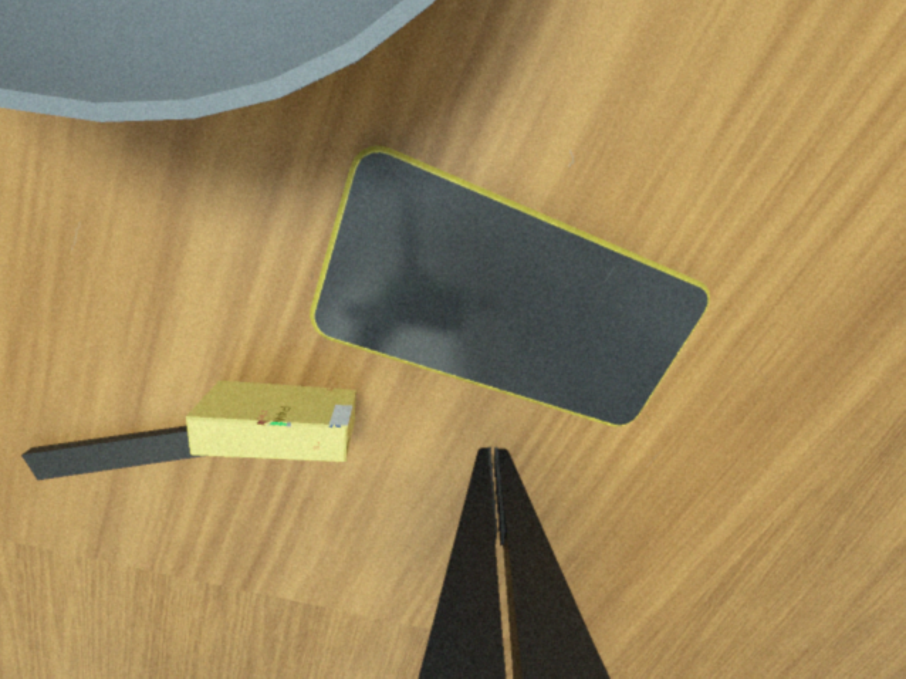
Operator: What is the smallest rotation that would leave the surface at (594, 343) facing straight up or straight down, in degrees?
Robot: About 0 deg.
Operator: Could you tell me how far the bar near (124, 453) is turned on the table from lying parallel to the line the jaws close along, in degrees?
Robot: About 6 deg.
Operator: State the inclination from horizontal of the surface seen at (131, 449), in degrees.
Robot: About 0 deg.
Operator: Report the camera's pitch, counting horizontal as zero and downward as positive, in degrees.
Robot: About 66 deg.
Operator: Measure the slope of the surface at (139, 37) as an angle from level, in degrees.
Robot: About 47 deg.
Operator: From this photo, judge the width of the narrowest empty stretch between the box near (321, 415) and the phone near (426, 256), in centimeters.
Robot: About 2.1 cm.
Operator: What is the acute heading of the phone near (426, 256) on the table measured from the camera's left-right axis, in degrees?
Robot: About 22 deg.
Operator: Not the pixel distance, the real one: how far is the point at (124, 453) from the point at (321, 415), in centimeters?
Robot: About 9.0 cm.
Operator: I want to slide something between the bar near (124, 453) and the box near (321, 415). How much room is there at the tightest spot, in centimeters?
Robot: About 0.6 cm.
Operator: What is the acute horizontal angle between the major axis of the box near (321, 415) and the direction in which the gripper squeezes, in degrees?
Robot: About 8 deg.
